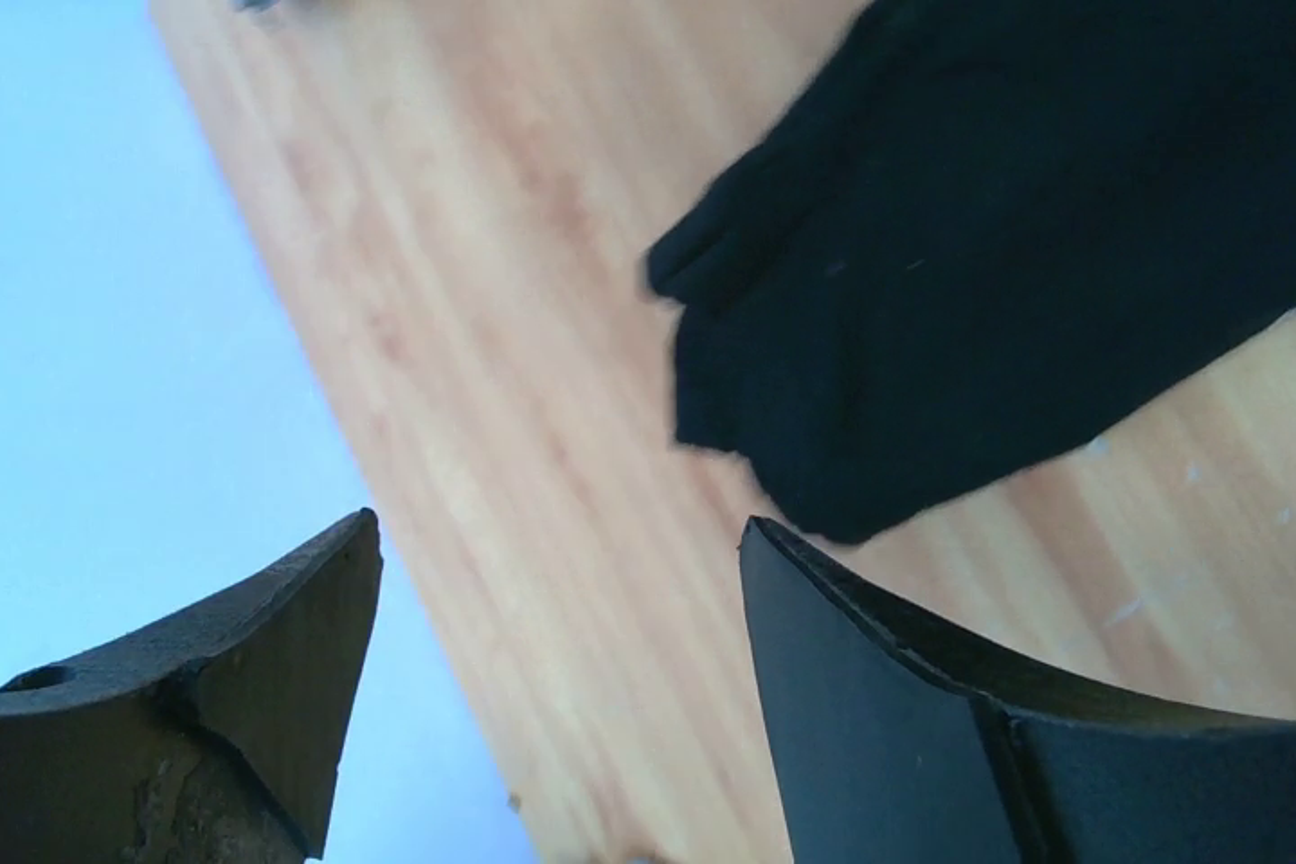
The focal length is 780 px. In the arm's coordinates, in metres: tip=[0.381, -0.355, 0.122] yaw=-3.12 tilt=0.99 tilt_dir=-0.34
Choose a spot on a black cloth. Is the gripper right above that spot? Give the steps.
Black cloth: pixel (1007, 229)
Spot straight below the gripper: (801, 423)
Offset right in the picture: about 0.025 m
Offset up in the picture: about 0.051 m
Picture right, in the arm's axes = (cos(yaw), sin(yaw)) = (cos(-3.12), sin(-3.12)) = (-1.000, -0.022)
Picture up, in the arm's axes = (-sin(yaw), cos(yaw)) = (0.022, -1.000)
Move = offset right * picture right + offset up * picture up = 0.025 * (-1.000, -0.022) + 0.051 * (0.022, -1.000) = (-0.024, -0.052) m
Goal = tip + move = (0.381, -0.355) + (-0.024, -0.052) = (0.357, -0.407) m
Length of the move = sqrt((-0.024)^2 + (-0.052)^2) = 0.057 m
Lined up (within 0.02 m)? 0.057 >= 0.02, so no
